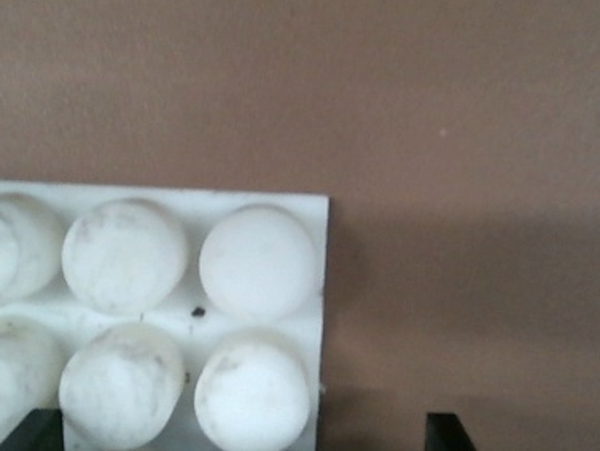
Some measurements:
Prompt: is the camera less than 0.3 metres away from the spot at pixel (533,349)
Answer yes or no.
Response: yes

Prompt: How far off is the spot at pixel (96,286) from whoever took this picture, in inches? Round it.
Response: 6 inches or so.

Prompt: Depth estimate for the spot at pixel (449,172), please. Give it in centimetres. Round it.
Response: Approximately 16 centimetres.

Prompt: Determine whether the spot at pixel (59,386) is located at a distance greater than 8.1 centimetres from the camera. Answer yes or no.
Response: yes

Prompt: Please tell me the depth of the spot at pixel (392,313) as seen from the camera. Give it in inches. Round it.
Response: About 6 inches from the camera.

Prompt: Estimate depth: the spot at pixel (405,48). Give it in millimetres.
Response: Somewhere near 155 millimetres.

